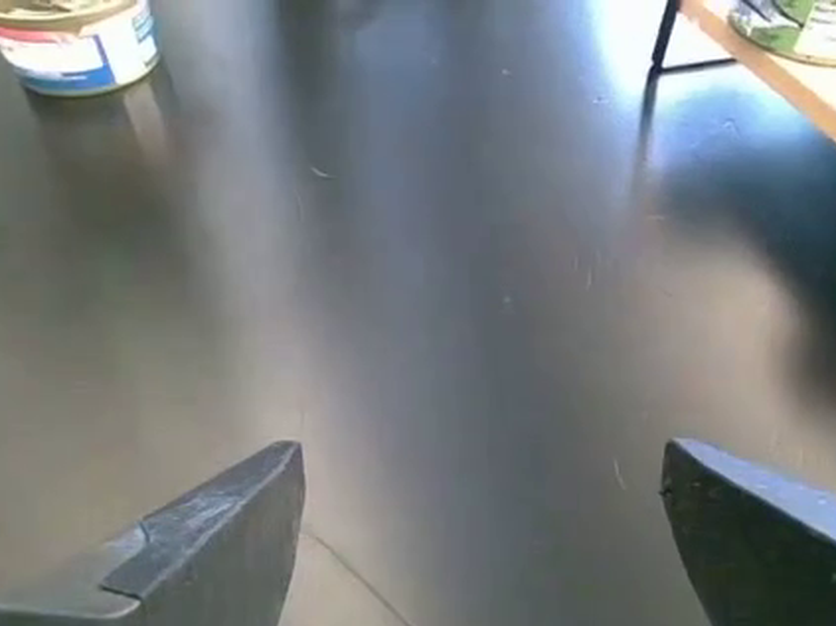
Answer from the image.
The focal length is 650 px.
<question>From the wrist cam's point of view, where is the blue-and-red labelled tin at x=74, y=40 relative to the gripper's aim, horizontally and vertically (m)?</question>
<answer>left 0.194 m and up 0.094 m</answer>
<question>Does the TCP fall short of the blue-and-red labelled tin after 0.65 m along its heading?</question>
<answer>no</answer>
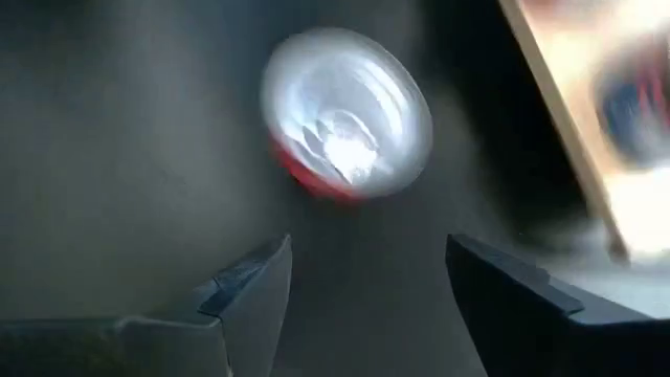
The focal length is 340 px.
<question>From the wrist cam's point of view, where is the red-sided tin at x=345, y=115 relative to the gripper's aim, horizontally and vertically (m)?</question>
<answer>left 0.008 m and up 0.028 m</answer>
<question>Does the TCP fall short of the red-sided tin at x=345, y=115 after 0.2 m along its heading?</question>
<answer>no</answer>
